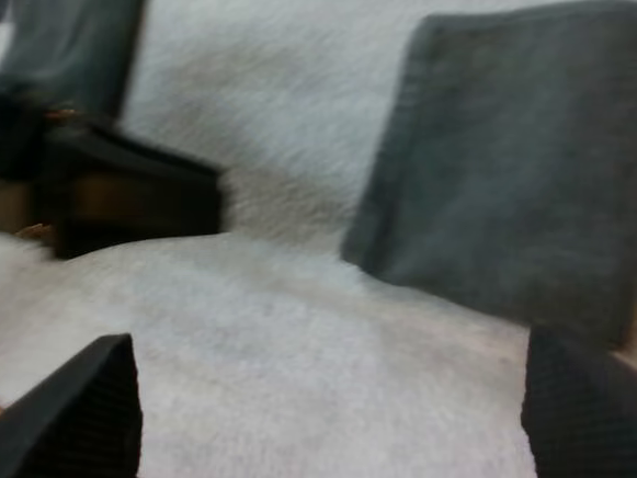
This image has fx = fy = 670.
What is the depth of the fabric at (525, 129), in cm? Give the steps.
Real span ≈ 16.9 cm
Edge pixels: (480, 309), (557, 5)
Apparent span = sqrt((557 - 480)^2 + (309 - 5)^2) = 314 px
Depth = focal length * real span / apparent span = 670 * 16.9 / 314 = 36.1 cm
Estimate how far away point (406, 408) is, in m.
0.363
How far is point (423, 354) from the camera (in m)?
0.364
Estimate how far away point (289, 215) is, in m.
0.425
